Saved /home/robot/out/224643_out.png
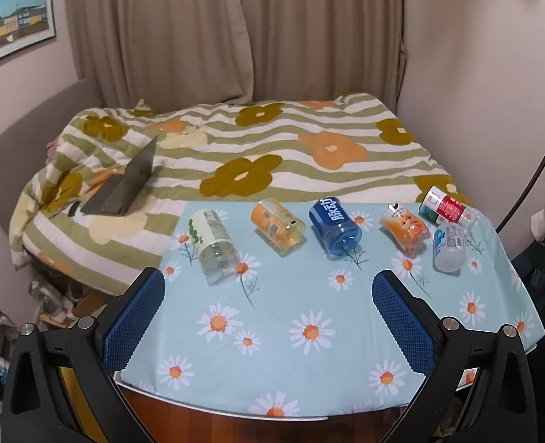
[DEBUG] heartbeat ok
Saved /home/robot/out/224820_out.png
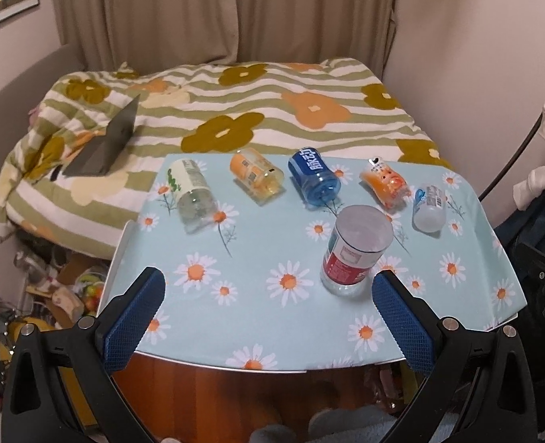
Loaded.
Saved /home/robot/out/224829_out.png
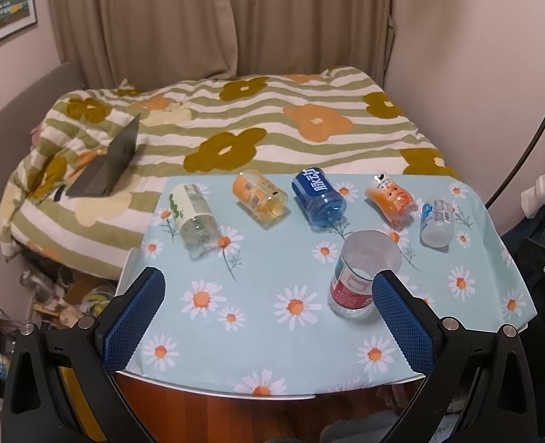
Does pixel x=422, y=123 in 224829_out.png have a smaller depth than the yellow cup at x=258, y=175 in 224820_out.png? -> No
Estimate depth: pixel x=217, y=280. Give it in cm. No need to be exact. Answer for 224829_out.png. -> Roughly 35 centimeters
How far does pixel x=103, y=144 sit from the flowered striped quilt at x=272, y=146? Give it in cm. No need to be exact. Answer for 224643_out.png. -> Roughly 82 centimeters
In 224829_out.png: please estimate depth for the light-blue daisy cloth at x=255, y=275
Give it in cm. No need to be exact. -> Roughly 36 centimeters
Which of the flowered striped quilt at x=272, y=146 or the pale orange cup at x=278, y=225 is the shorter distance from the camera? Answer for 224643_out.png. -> The pale orange cup
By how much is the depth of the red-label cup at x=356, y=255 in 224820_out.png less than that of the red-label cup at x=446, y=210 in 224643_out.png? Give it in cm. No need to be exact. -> 17 centimeters
